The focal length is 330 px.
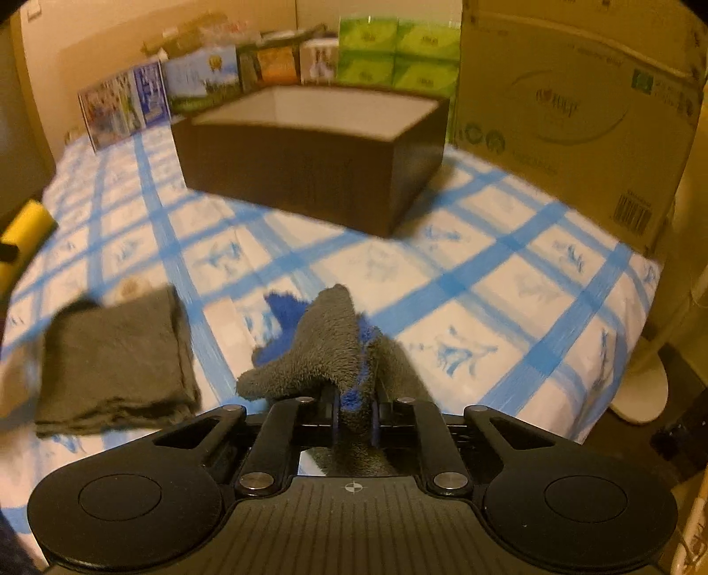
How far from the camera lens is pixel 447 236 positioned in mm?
361

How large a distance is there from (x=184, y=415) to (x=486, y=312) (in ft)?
0.89

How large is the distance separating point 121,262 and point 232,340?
0.23 m

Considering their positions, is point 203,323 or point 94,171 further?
point 94,171

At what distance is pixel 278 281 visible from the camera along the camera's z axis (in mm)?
317

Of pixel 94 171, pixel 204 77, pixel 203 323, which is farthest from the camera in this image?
pixel 204 77

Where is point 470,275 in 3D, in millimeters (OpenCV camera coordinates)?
(118, -30, 319)

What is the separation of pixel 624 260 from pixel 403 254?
0.31 m

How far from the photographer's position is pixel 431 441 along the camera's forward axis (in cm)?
7.1

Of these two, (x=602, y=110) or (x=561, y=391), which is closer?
(x=561, y=391)

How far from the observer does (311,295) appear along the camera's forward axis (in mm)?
304

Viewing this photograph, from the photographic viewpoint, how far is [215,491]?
5.1 centimetres

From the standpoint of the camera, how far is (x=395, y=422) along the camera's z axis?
0.09 meters

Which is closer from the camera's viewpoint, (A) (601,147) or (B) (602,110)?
(B) (602,110)

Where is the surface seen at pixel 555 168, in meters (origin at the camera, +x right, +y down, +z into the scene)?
(0.307, -0.210, 0.406)

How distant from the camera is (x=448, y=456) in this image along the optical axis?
0.07 metres

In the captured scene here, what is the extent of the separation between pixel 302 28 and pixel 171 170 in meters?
1.60

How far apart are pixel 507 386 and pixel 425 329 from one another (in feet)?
0.28

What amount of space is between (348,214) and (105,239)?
0.36 m

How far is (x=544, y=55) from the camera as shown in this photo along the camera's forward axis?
0.30 m

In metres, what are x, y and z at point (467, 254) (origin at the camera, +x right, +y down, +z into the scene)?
(0.123, -0.056, 0.341)

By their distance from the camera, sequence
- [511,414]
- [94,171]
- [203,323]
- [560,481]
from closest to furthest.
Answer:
[560,481] < [511,414] < [203,323] < [94,171]

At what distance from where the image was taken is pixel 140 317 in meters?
0.26
